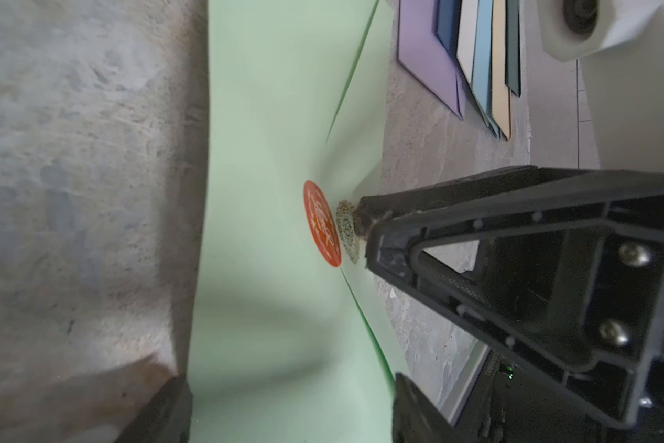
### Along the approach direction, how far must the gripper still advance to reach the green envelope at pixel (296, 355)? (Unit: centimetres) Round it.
roughly 2 cm

